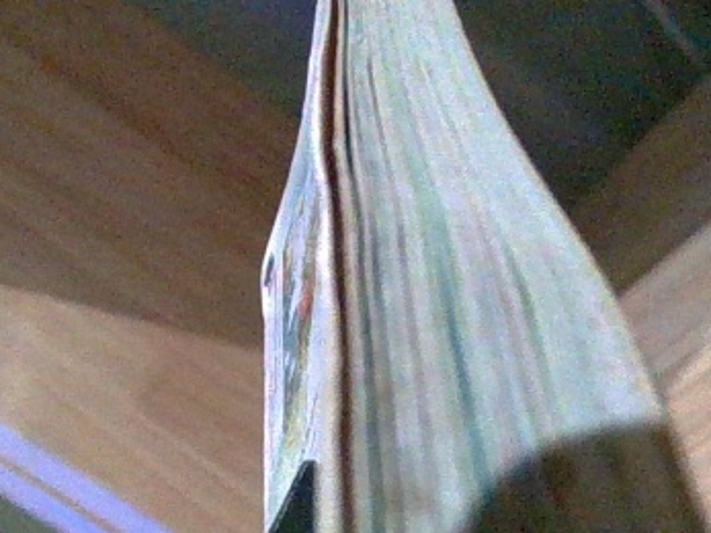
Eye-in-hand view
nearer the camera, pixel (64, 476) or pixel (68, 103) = Pixel (64, 476)
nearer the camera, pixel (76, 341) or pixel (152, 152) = Pixel (76, 341)
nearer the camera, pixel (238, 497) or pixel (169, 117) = Pixel (238, 497)
